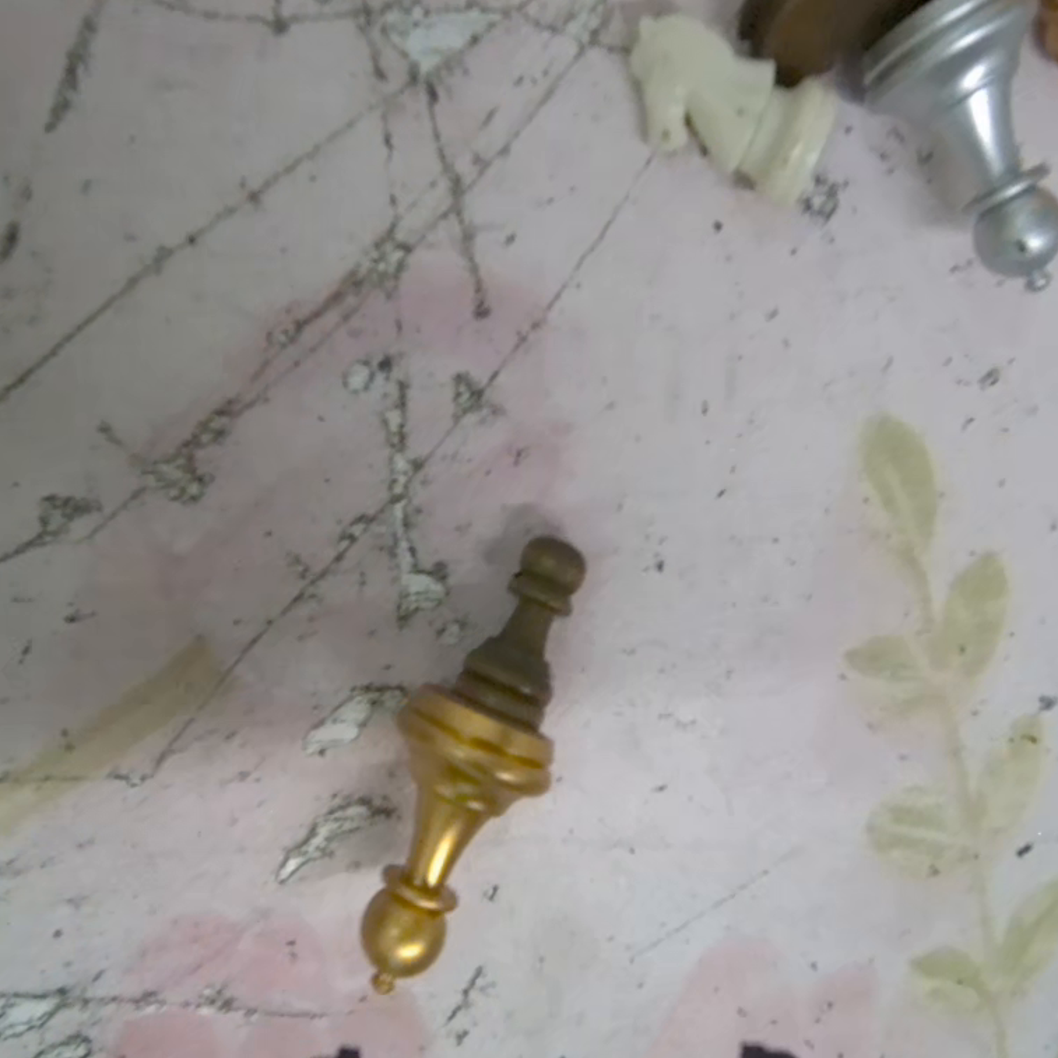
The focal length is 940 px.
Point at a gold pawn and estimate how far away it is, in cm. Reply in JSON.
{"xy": [478, 752], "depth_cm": 14.0}
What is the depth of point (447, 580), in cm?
15.3
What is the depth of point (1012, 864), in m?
0.189
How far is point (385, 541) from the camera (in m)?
0.149
